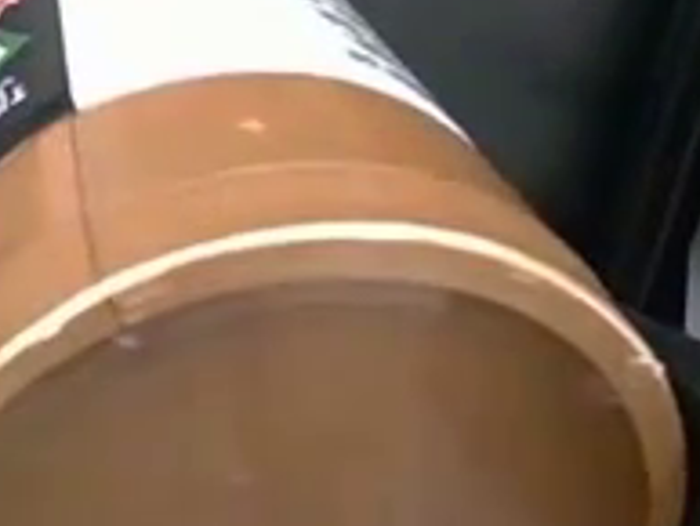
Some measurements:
Between the spot at pixel (473, 30) and the spot at pixel (241, 328), what's closest to the camera?
=> The spot at pixel (241, 328)
Taking depth into account, what's the distance between the spot at pixel (393, 462) and the spot at pixel (183, 99), in m?
=> 0.029 m
How far from the spot at pixel (215, 194) is the spot at pixel (397, 400), in m?
=> 0.017 m
